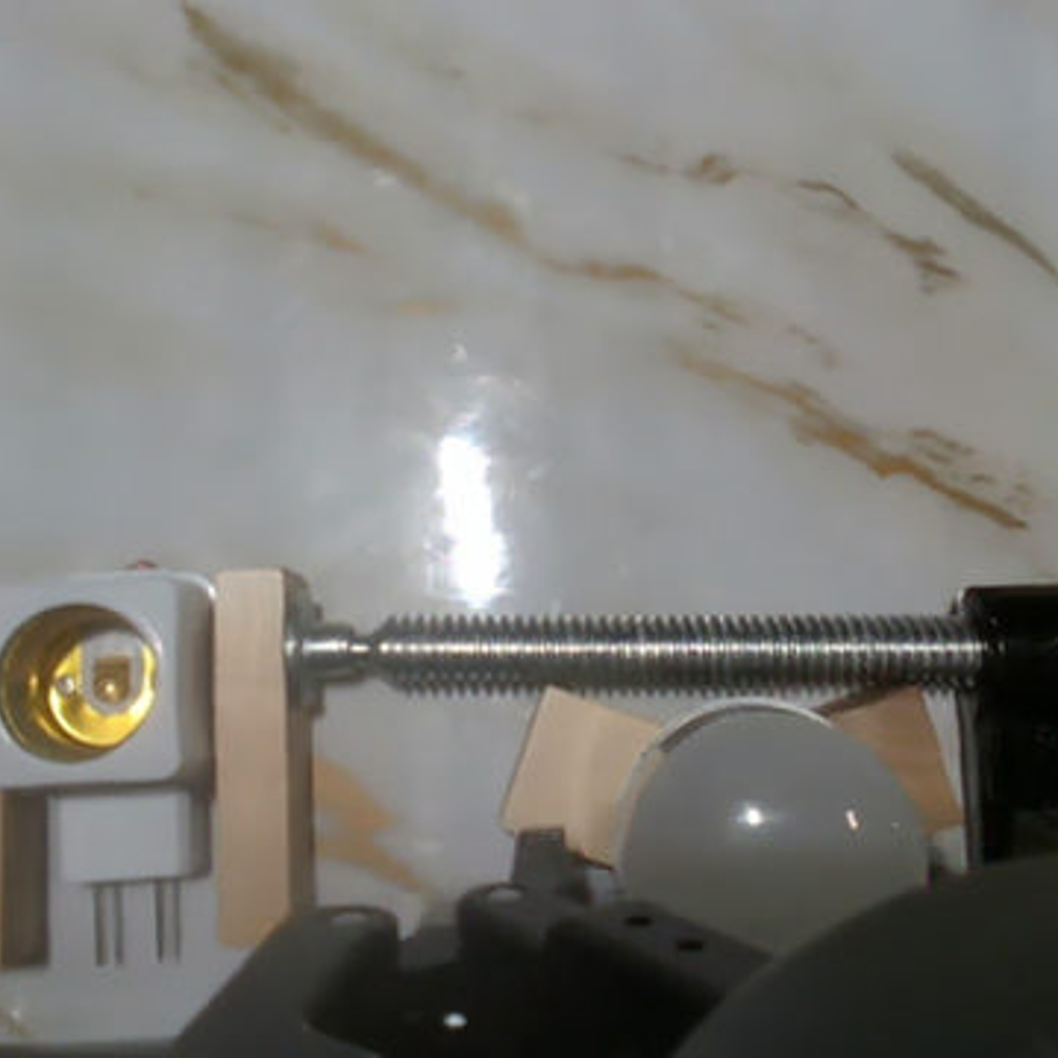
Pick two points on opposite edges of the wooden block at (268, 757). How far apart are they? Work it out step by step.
Physical span ≈ 2.0 cm
Edge pixels: (216, 758), (310, 757)
Span in pixels = sqrt((310 - 216)^2 + (758 - 757)^2) = 94 px
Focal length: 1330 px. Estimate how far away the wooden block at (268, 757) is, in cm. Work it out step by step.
Distance = focal length * physical span / span in pixels = 1330 * 2.0 / 94 = 28.3 cm
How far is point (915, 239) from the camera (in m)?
0.313
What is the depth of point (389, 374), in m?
0.306
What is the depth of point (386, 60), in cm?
31.5
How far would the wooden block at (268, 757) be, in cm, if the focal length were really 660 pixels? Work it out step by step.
Distance = focal length * physical span / span in pixels = 660 * 2.0 / 94 = 14.0 cm
